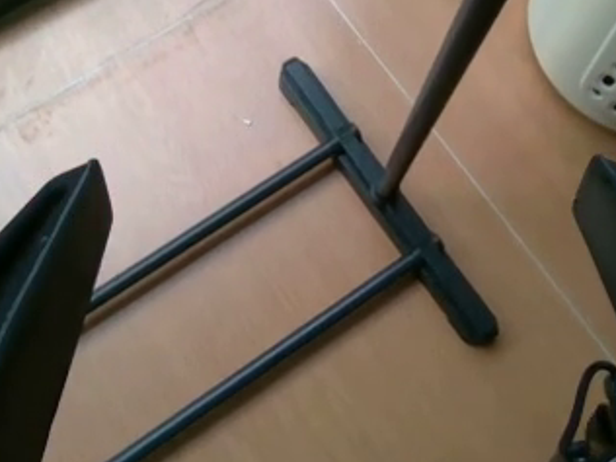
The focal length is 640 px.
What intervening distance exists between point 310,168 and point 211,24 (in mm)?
246

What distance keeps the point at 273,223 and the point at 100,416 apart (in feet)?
0.995

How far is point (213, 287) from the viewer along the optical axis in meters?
0.767

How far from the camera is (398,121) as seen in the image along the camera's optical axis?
816 mm

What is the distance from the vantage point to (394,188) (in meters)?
0.707

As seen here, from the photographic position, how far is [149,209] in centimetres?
78.1

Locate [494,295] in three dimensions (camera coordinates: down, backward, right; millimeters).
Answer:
(78, -773, 225)

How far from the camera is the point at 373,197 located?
0.766 m

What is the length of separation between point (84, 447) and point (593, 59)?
732 mm

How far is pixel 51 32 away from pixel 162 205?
0.287m

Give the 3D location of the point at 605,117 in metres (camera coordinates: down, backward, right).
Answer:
(-0.141, -0.787, 0.371)

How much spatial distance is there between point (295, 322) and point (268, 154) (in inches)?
8.37

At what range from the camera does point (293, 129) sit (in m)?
0.809

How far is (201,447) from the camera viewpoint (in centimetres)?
73.2

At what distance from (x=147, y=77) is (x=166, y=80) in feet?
0.086

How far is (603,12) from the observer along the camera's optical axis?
64.6 centimetres

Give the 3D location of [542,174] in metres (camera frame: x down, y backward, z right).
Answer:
(-0.072, -0.807, 0.299)

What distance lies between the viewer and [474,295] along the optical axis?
751 mm
